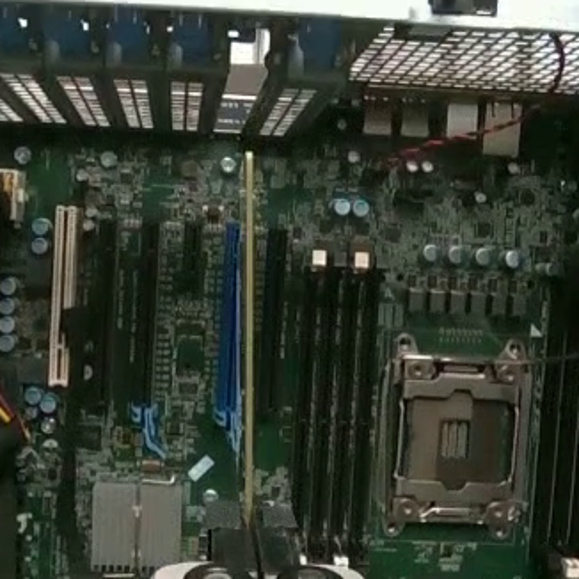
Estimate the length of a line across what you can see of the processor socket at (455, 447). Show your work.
Physical span ≈ 8.3 cm
Edges: (453, 523), (458, 358)
Apparent span = √((458 − 453)² + (523 − 358)²) = 165 px
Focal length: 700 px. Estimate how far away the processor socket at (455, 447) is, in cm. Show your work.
Distance = focal length × physical span ÷ apparent span = 700 × 8.3 ÷ 165 = 35.2 cm
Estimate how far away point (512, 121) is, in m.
0.29
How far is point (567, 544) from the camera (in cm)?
35.3
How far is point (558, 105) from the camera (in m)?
0.33
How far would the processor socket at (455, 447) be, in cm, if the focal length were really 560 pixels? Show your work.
Distance = focal length × physical span ÷ apparent span = 560 × 8.3 ÷ 165 = 28.2 cm
